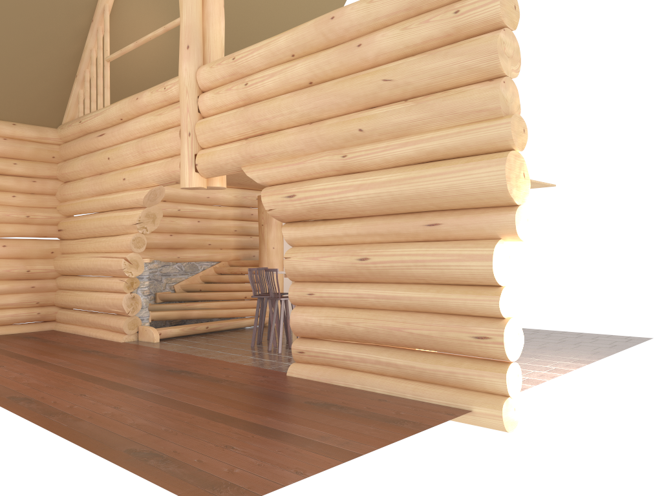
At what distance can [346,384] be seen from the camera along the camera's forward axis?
21.4ft

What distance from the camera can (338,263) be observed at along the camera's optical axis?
6700mm

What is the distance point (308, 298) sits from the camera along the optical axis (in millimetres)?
7089

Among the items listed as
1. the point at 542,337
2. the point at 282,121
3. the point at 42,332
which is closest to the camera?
the point at 282,121

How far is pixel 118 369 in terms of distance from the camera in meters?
7.80

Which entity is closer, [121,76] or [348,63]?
[348,63]

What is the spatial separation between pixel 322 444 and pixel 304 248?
3137 millimetres

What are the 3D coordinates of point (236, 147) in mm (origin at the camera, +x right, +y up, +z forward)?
(-1330, 1421, 8106)

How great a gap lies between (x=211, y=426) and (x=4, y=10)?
9495 millimetres

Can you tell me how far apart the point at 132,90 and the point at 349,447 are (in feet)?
36.2

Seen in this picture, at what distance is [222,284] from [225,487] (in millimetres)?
9208

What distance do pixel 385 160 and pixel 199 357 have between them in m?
4.34

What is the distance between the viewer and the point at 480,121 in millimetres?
5598

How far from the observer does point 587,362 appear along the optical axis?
7792mm

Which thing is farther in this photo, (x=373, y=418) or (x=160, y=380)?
(x=160, y=380)

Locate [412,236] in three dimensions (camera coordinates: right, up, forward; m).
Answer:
(0.87, 0.13, 6.17)

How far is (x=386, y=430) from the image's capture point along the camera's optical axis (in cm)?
486

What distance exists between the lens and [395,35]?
628cm

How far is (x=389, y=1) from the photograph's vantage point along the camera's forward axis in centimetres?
630

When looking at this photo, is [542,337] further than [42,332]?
No

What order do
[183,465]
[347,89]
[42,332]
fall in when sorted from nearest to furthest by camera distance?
[183,465] < [347,89] < [42,332]

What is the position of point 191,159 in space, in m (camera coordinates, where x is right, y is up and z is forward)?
(-2.16, 1.36, 8.84)

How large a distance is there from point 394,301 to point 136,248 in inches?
238
